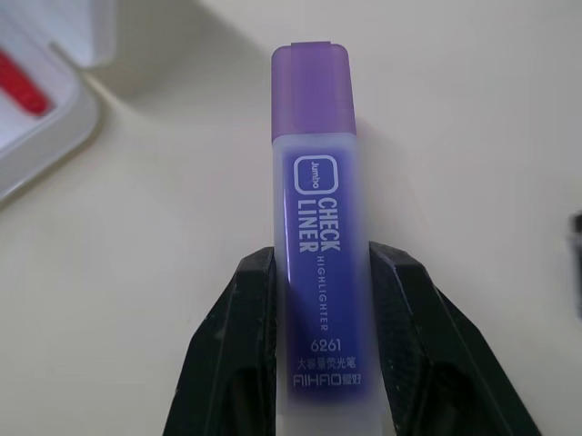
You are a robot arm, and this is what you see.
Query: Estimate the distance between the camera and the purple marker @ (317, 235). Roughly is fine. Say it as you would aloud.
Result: nine centimetres
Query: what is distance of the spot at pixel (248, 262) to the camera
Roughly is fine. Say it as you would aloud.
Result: eight centimetres
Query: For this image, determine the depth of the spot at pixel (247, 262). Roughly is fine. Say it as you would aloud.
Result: eight centimetres
